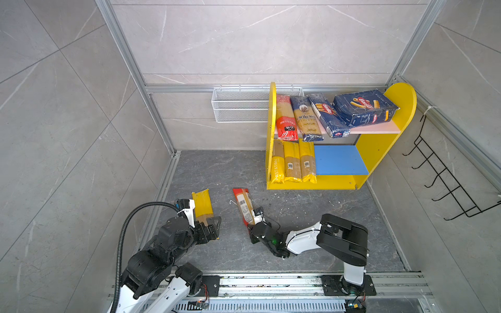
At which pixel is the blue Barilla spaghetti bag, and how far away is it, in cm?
(338, 126), 69.0 cm
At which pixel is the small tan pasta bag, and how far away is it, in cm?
(203, 210), 95.1 cm
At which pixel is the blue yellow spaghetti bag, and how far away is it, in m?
(308, 125), 0.711 m
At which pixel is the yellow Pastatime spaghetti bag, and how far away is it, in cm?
(278, 163), 92.7 cm
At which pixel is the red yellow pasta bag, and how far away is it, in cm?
(287, 129), 68.2 cm
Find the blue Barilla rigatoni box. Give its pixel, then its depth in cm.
(367, 107), 73.1 cm
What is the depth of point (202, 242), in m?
0.576
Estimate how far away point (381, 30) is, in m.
0.770
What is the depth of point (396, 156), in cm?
95.2
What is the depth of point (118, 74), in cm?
81.3
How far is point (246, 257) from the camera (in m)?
0.822
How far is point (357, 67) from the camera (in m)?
0.880
